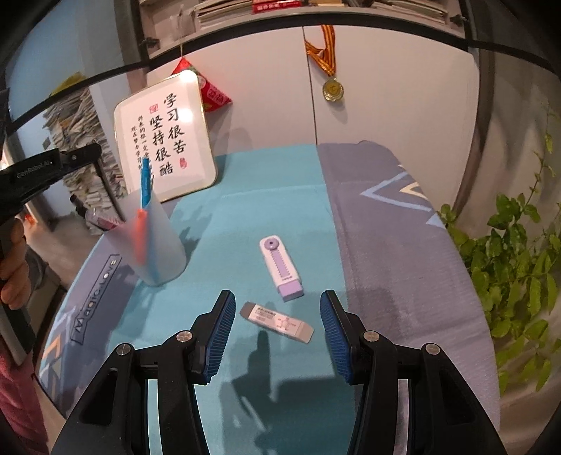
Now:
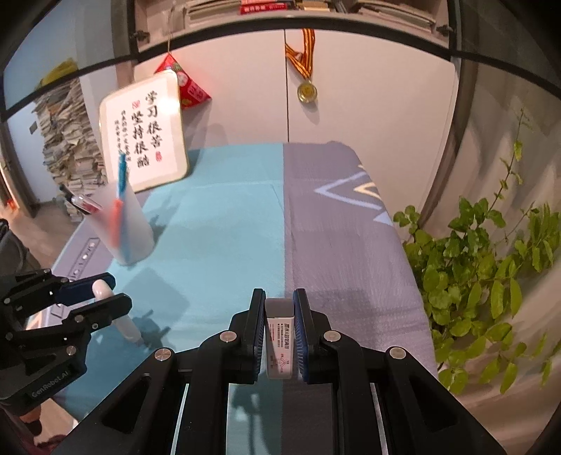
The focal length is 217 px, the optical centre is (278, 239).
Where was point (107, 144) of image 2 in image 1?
[125, 153]
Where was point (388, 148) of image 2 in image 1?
[417, 146]
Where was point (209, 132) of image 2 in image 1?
[232, 137]
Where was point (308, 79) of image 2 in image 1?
[333, 77]
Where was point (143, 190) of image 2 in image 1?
[169, 200]
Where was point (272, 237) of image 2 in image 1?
[325, 248]
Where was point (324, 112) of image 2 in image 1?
[351, 110]
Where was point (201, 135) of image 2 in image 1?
[223, 141]
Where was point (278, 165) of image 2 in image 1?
[316, 167]
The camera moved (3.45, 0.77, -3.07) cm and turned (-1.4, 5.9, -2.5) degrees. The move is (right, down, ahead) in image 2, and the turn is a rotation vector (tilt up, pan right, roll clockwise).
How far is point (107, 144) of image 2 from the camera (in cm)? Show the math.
Same point in image 1: (125, 153)
Lens distortion: too large to triangulate
Depth ≈ 31.6 cm
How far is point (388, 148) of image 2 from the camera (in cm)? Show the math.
Same point in image 1: (417, 146)
Lens distortion: too large to triangulate
Depth ≈ 58.7 cm
